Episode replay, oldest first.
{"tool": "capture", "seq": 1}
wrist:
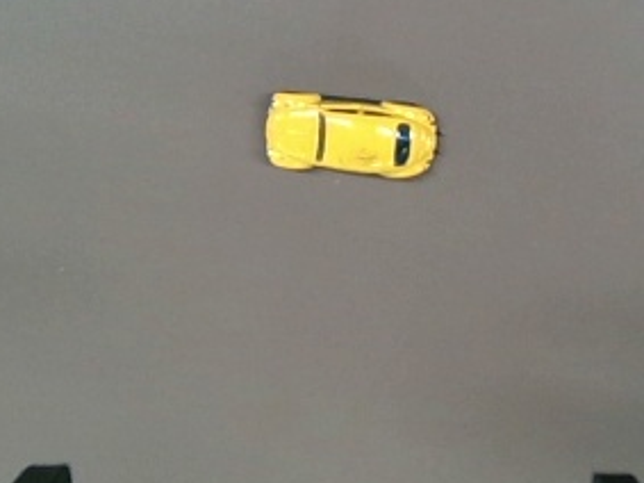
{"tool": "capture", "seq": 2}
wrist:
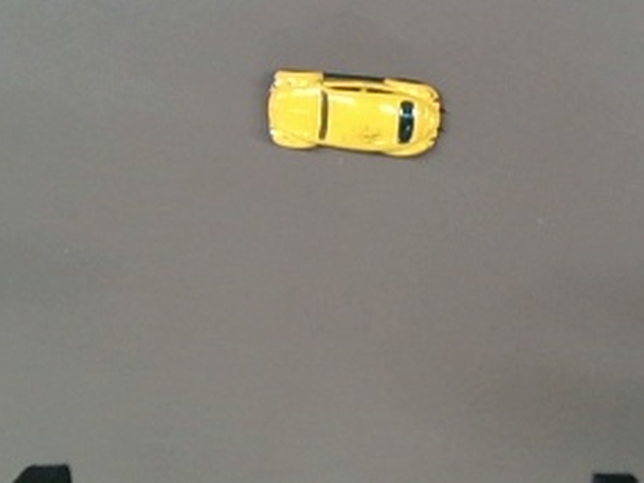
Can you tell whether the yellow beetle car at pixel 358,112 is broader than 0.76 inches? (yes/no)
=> yes
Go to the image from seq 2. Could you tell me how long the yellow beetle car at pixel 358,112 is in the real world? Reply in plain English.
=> Around 4.3 inches, longest side.
